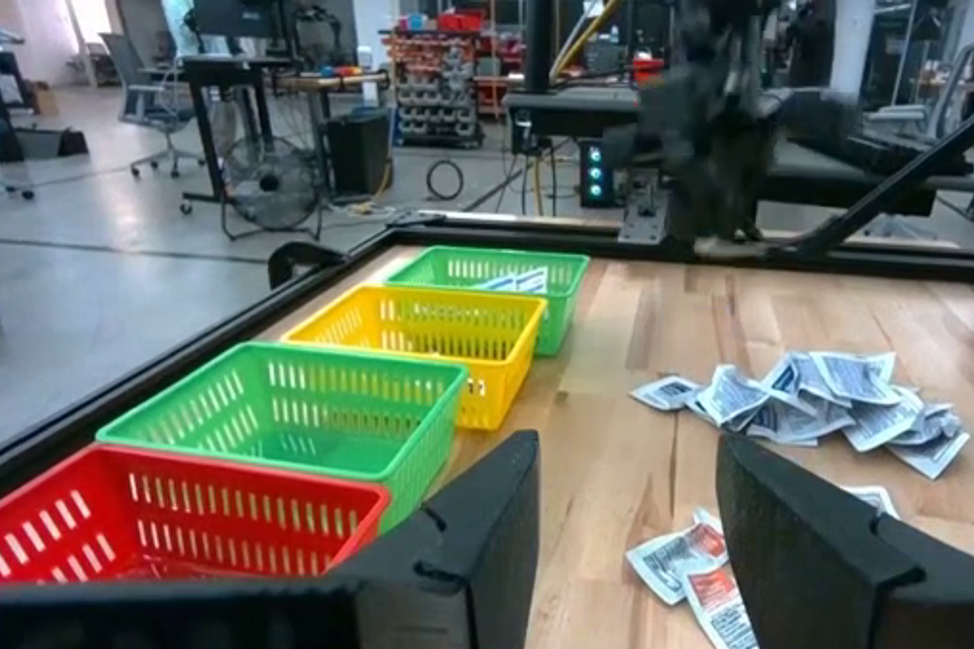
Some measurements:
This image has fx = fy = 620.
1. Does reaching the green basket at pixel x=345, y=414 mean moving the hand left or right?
For the green basket at pixel x=345, y=414, it's left.
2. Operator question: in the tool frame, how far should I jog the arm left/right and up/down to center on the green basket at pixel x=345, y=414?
Go 0.157 m left and 0.116 m down.
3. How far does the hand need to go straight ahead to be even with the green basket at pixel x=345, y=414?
Close to 0.255 m.
